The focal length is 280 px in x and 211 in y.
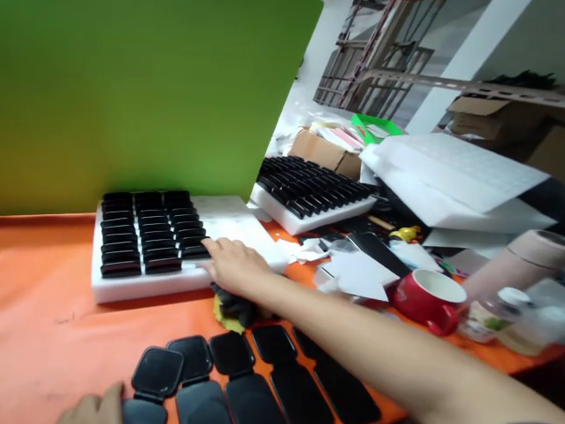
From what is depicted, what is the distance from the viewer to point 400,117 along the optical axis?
11.874 ft

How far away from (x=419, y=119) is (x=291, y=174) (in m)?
1.87

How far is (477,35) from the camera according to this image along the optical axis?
1.80 m

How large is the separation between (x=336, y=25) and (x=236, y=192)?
1.05 m

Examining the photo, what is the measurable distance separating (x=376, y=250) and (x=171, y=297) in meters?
0.60

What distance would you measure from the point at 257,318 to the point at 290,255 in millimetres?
208

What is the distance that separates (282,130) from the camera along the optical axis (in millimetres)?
1118

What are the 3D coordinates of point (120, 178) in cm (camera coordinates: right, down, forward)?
(-34.8, -9.4, 53.2)

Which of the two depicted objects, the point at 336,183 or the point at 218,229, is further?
the point at 336,183

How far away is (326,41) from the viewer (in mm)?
1095

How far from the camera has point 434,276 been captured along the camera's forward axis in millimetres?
633

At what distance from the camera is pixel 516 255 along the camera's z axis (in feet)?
1.91

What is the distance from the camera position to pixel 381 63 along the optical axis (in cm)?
255.3

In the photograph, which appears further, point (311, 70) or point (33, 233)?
point (311, 70)

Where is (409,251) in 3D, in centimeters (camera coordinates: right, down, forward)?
(28.0, 11.1, 75.6)

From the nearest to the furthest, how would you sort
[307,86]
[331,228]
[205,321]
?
1. [205,321]
2. [331,228]
3. [307,86]

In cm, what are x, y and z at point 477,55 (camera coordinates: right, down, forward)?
(112.6, -123.7, 179.2)

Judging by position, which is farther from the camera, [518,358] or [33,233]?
[518,358]

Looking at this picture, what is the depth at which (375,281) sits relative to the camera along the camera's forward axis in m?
0.58

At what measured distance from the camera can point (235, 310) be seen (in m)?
0.47

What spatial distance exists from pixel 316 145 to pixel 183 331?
798mm

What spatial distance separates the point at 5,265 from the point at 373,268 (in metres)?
0.68

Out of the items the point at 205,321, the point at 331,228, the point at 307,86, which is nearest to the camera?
the point at 205,321
